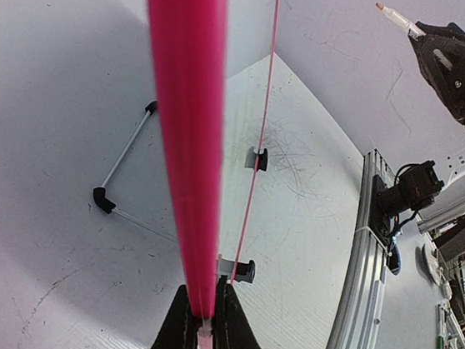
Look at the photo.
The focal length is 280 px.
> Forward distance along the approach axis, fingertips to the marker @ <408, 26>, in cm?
13.7
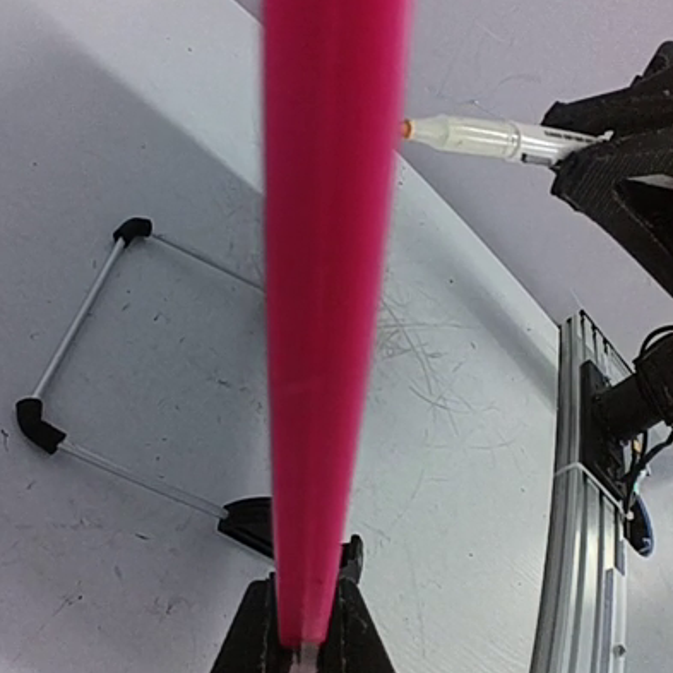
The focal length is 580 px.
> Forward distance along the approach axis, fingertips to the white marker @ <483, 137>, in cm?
7.7
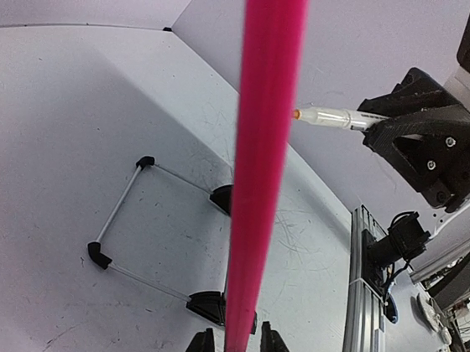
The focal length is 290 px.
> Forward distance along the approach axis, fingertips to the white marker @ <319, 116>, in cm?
6.8
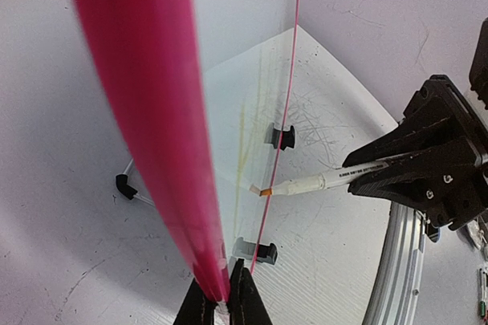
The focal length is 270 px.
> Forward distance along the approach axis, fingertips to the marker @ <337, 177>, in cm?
5.5
